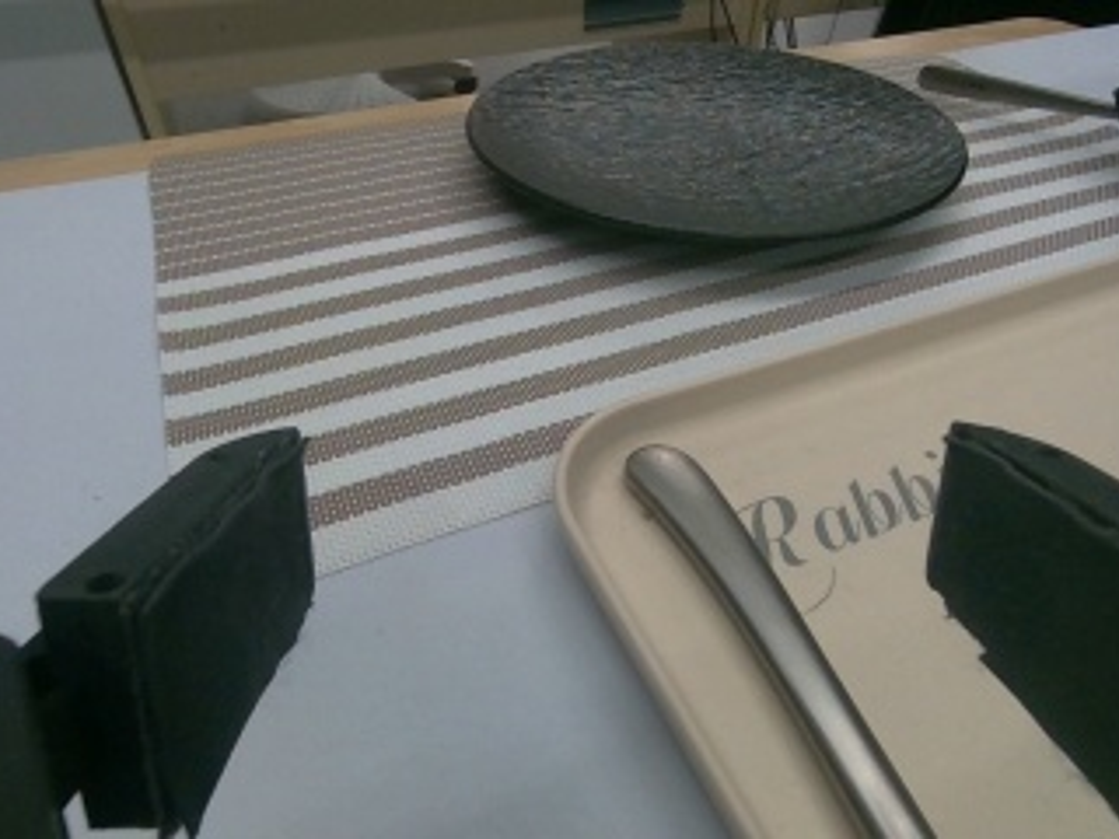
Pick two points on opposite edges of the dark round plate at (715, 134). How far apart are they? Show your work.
True span ≈ 20.0 cm
Edge pixels: (470, 143), (963, 143)
Span in the image = 963 − 470 = 493 px
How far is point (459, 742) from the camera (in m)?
0.147
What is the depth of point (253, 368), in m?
0.233
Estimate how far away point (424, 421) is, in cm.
21.5
